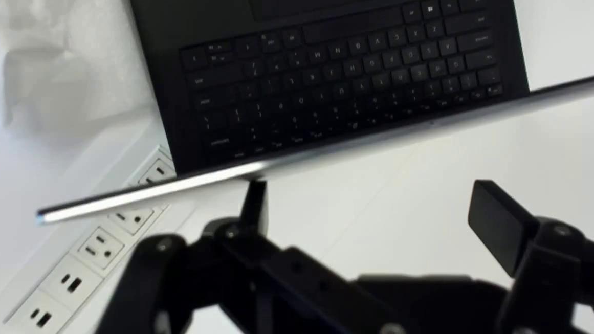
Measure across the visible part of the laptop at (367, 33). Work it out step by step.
Real span ≈ 33.0 cm
Edge pixels: (149, 72), (514, 8)
Span in the image = √((514 − 149)² + (72 − 8)²) = 371 px
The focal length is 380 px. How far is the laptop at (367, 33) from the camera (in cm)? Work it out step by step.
Depth = focal length × real span ÷ span in the image = 380 × 33.0 ÷ 371 = 33.8 cm
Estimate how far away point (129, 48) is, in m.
0.301
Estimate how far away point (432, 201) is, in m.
0.363
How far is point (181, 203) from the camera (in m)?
0.323
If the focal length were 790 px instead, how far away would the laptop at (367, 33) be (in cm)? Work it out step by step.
Depth = focal length × real span ÷ span in the image = 790 × 33.0 ÷ 371 = 70.3 cm
